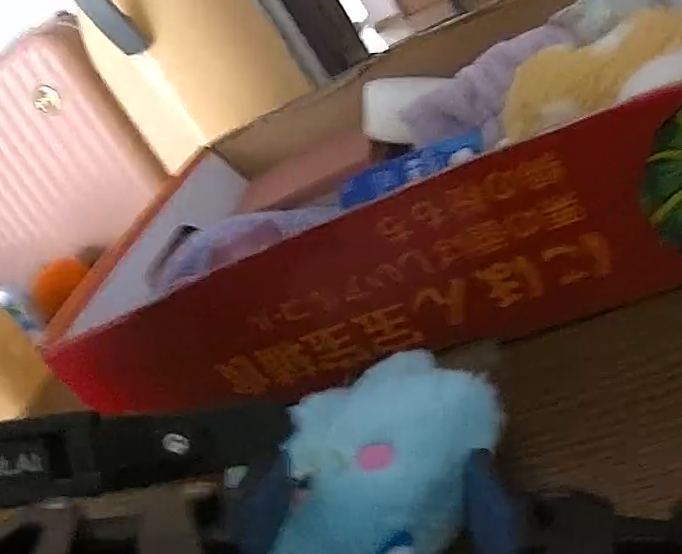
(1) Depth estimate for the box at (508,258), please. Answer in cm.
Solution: 19.8cm
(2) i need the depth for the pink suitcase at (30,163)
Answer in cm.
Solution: 57.0cm
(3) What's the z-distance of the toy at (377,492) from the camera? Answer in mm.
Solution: 150mm
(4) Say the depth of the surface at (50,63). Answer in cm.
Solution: 51.4cm
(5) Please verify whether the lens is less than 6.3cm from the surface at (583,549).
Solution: no
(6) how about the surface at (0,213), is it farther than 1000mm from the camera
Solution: no
